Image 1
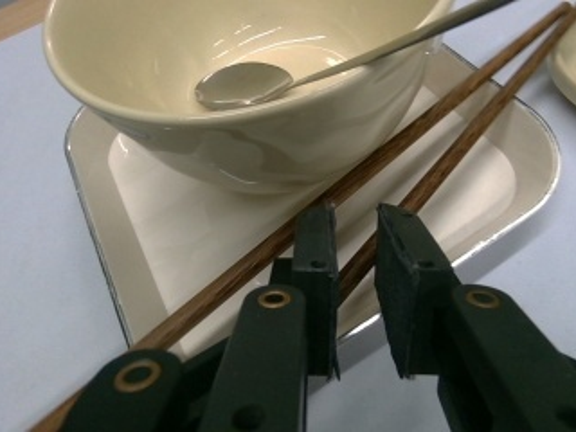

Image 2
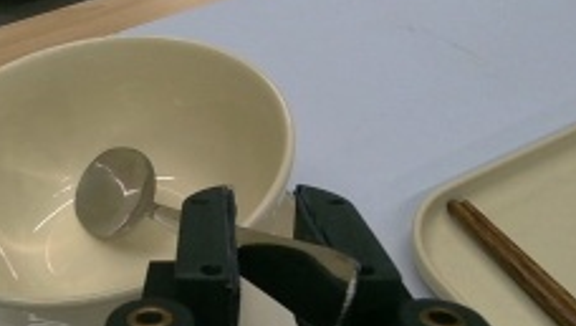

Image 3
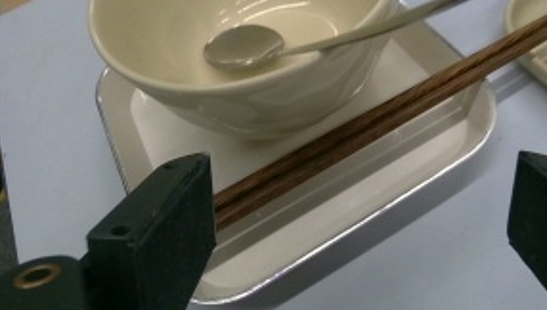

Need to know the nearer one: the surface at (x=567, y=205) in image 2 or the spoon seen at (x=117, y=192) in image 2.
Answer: The spoon seen at (x=117, y=192) in image 2, by the look of it.
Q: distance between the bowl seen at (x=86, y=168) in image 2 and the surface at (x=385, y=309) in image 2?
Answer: About 16.4 centimeters.
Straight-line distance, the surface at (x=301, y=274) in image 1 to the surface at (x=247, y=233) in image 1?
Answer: Estimated: 7.6 centimeters.
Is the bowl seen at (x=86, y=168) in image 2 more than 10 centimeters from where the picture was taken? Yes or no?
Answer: Yes.
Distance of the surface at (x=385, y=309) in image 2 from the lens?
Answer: About 7.9 centimeters from the camera.
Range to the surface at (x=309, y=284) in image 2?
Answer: 8.4 centimeters.
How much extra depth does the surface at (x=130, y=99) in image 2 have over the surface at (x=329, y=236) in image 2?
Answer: Around 12.1 centimeters deeper.
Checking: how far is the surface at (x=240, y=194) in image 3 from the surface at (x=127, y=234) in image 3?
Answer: Around 8.6 centimeters, point to point.
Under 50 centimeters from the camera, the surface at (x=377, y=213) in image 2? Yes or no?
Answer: Yes.
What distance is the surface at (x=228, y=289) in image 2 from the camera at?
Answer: Looks like 7.7 centimeters.
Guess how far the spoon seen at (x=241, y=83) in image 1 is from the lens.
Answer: Estimated at 16.2 centimeters.
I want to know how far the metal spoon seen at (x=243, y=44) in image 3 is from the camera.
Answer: The camera is 20.5 centimeters from the metal spoon seen at (x=243, y=44) in image 3.
